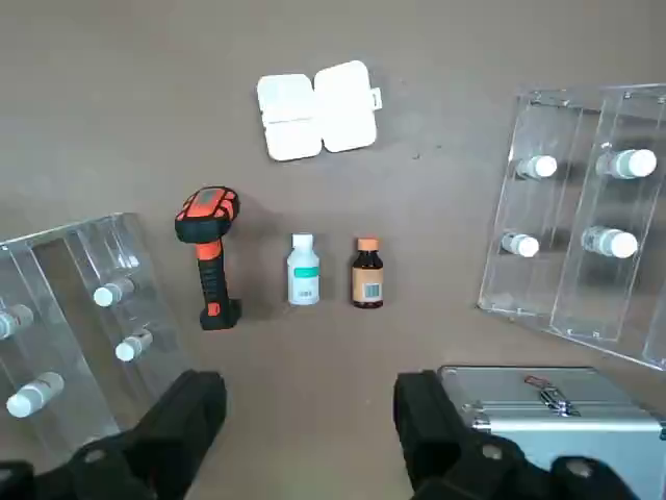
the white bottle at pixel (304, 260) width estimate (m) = 0.04
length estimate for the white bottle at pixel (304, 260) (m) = 0.10
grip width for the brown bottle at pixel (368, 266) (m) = 0.04
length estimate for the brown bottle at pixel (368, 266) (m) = 0.10
